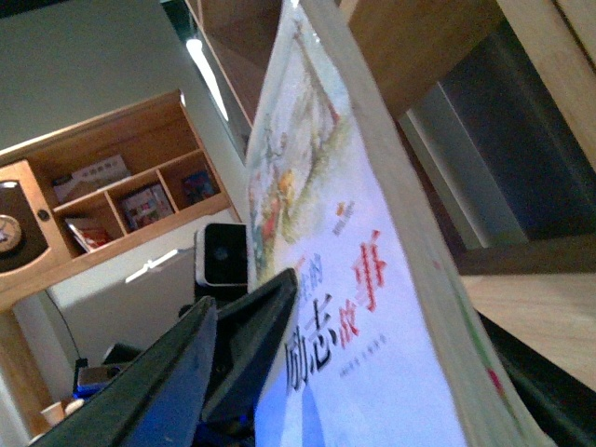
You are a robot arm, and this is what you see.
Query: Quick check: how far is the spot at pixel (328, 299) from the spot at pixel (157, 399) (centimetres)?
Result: 5.7
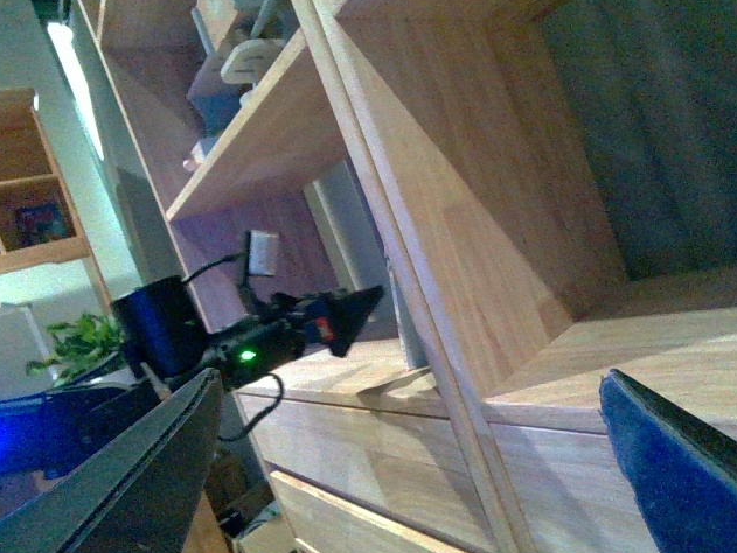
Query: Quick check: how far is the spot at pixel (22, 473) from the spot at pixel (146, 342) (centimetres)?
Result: 11.6
